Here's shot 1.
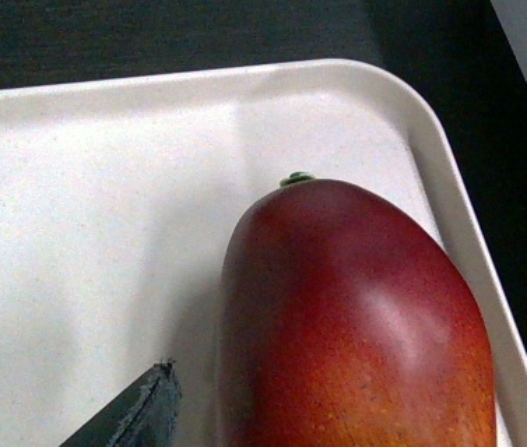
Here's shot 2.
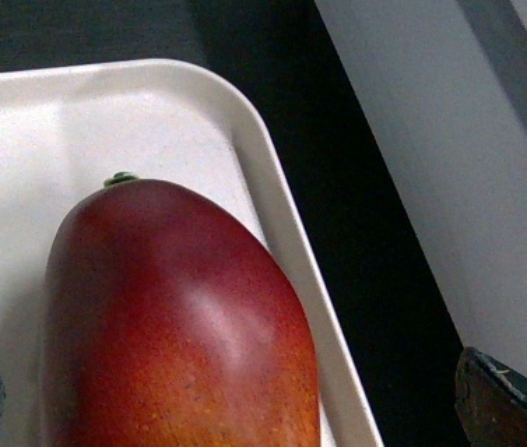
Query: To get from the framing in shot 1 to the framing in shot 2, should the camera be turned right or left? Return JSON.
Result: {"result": "right"}
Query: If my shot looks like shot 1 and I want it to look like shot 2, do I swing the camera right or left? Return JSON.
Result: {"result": "right"}
